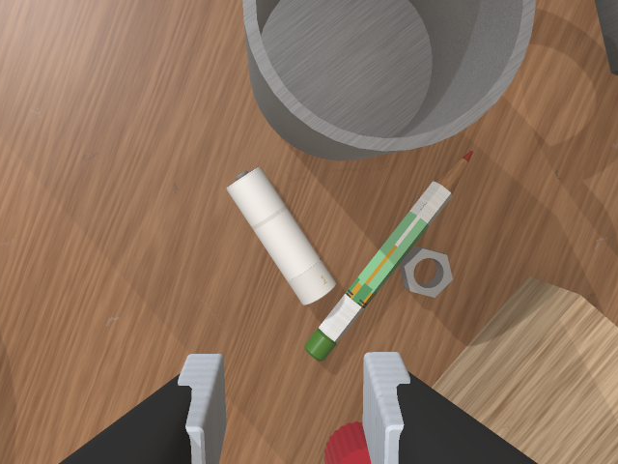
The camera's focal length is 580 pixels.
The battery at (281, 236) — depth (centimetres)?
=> 19.9 centimetres
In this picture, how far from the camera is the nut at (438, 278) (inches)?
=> 8.4 inches
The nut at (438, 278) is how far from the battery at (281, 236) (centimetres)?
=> 6.1 centimetres
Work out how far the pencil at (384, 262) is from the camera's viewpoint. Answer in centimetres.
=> 20.8 centimetres
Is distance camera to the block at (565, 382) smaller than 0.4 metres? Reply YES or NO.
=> YES
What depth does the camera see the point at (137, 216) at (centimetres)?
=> 20.8 centimetres
